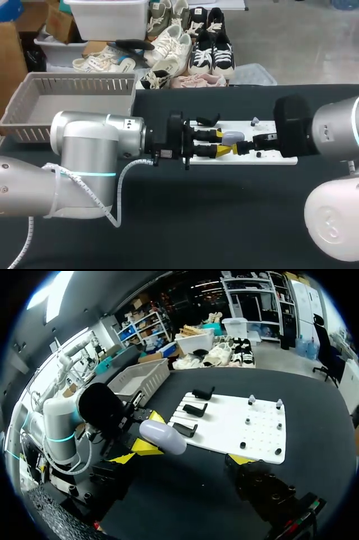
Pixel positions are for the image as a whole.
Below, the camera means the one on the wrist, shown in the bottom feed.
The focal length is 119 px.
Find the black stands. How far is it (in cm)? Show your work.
Position in the image: (193, 409)
Endpoints: (184, 411), (205, 410)
Span in pixels = sqrt((205 - 184)^2 + (411 - 410)^2) = 21 px
Physical span: about 5.3 cm
Distance = focal length * physical span / span in pixels = 119 * 5.3 / 21 = 30.0 cm
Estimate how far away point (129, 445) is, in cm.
14.9
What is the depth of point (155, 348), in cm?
308.4
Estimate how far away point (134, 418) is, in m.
0.178
